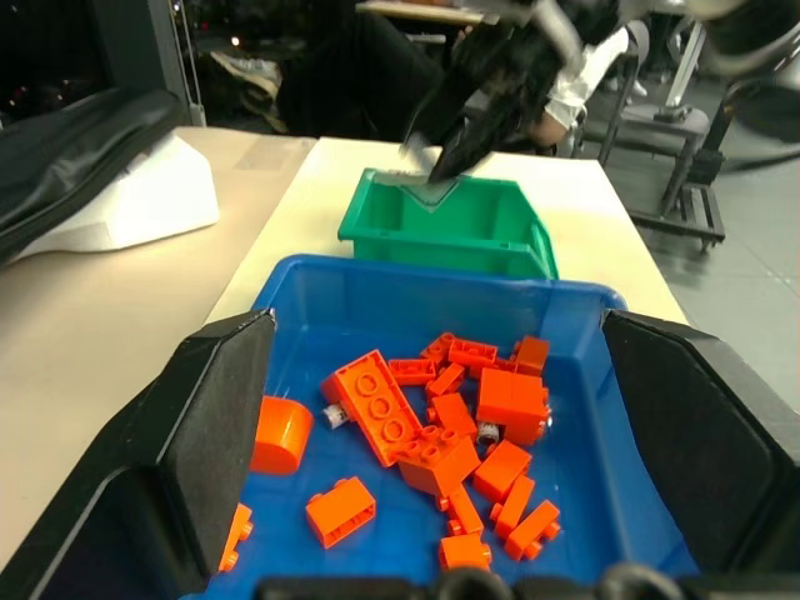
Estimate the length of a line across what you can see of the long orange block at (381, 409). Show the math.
Real span ≈ 5.4 cm
Endpoints: (345, 366), (407, 440)
Span in the image = √((407 − 345)² + (440 − 366)²) = 97 px
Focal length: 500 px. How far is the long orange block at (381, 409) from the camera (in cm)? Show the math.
Distance from the camera = focal length × real span ÷ span in the image = 500 × 5.4 ÷ 97 = 27.8 cm
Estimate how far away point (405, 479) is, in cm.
26.1
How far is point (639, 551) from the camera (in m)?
0.23
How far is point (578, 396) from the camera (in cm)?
31.9
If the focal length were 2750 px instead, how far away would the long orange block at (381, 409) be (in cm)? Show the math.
Distance from the camera = focal length × real span ÷ span in the image = 2750 × 5.4 ÷ 97 = 153.1 cm
